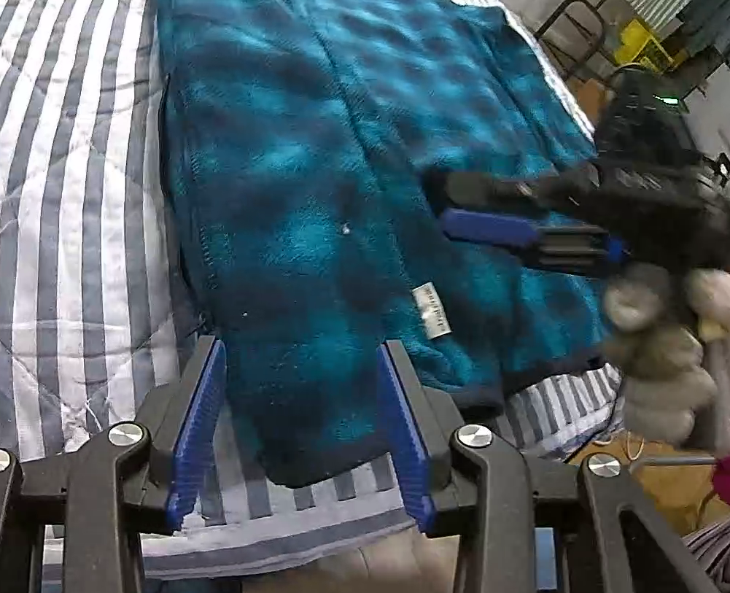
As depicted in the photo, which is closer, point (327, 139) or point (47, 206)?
point (47, 206)

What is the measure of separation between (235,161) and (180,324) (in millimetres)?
82

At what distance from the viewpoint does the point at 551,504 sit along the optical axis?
7.1cm

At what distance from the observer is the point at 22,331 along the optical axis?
0.468ft

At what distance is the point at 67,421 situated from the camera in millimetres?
142

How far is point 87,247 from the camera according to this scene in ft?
0.563

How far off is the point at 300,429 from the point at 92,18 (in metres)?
0.289

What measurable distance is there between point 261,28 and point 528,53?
390 mm

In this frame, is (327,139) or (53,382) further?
(327,139)

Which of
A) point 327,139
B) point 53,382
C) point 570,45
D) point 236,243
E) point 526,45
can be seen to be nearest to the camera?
point 53,382

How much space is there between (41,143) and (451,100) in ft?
1.070

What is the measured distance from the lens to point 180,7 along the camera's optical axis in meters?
0.228

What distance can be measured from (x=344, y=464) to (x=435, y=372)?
0.245 feet

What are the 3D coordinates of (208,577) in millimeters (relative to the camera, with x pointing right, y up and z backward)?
(-59, -121, -153)

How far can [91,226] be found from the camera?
0.578 ft

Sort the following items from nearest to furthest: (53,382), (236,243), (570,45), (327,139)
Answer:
(53,382) < (236,243) < (327,139) < (570,45)

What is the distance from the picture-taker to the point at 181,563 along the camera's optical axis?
143mm

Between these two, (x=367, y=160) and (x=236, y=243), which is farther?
(x=367, y=160)

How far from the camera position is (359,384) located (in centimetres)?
18.8

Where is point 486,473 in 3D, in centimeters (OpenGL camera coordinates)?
(2.2, -3.2, -7.4)

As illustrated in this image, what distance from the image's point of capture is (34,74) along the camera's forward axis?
7.08 inches

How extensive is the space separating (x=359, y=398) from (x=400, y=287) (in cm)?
6.6

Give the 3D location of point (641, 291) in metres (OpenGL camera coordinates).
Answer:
(0.129, -0.002, -0.179)
